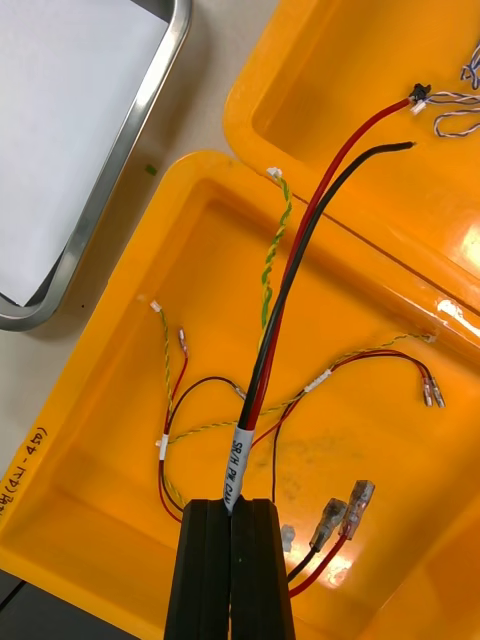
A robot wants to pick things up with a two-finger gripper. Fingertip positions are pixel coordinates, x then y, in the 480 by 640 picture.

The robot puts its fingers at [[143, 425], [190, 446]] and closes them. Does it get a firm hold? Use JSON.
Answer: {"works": true}

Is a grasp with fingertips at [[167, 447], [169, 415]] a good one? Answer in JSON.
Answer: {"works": false, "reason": "too_narrow"}

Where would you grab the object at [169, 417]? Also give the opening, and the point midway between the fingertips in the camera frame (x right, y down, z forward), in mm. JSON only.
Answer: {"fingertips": [[150, 428], [184, 438]], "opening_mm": 28, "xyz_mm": [-50, 89, 309]}

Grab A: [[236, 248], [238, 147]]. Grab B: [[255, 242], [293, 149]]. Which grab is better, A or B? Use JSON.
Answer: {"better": "B", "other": "misses"}

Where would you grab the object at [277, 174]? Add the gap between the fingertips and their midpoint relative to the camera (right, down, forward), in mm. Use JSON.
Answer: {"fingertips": [[264, 142], [295, 249]], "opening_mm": 57, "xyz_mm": [26, -64, 206]}

